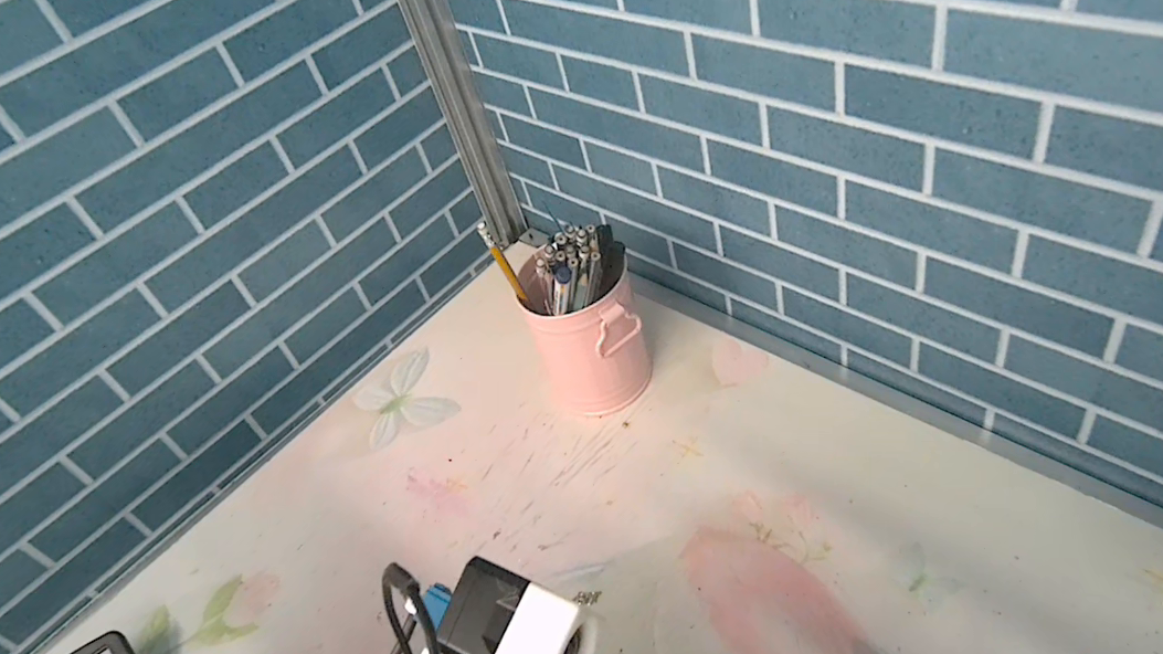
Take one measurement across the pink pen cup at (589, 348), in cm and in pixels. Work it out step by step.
True size ≈ 8.6 cm
Opposite edges: (543, 365), (642, 329)
Size in pixels = √((642 - 543)² + (365 - 329)²) = 105 px
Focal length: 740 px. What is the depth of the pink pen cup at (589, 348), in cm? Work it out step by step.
Depth = focal length · true size / size in pixels = 740 · 8.6 / 105 = 60.6 cm
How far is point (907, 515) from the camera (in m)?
0.54
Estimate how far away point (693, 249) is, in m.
0.70
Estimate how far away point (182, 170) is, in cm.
61.7
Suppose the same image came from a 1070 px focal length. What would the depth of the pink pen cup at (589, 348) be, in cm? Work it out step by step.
Depth = focal length · true size / size in pixels = 1070 · 8.6 / 105 = 87.6 cm
